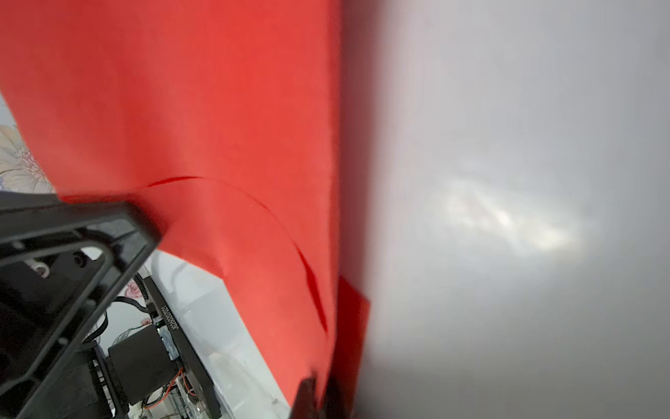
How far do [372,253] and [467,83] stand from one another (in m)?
0.031

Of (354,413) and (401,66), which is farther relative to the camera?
(354,413)

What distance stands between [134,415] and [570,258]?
424 millimetres

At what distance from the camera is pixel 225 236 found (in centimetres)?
9.7

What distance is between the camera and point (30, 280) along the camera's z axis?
0.115 metres

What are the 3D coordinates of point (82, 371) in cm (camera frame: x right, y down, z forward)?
(-24.3, 14.5, 31.6)

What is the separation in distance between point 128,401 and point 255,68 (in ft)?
1.284

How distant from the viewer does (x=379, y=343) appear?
0.228ft

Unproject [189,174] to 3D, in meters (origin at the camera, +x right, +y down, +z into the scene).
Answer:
(-0.038, -0.009, 0.087)

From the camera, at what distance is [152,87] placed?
2.74 inches

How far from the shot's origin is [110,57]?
2.80 inches

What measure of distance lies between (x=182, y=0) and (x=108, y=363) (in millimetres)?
396

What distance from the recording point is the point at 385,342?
0.223 feet

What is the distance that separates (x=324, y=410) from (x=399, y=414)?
17 mm

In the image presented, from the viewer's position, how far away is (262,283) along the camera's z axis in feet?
0.312

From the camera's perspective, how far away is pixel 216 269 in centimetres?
11.1

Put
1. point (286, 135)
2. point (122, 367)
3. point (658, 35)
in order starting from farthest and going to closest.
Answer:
1. point (122, 367)
2. point (286, 135)
3. point (658, 35)

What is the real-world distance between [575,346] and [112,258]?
10.9cm

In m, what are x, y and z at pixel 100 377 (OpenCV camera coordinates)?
(-0.231, 0.154, 0.324)

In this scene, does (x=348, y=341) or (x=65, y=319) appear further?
(x=65, y=319)

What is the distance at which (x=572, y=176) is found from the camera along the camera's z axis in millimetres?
33

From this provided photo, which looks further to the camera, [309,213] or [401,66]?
[309,213]

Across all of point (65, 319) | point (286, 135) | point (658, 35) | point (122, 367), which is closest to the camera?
point (658, 35)
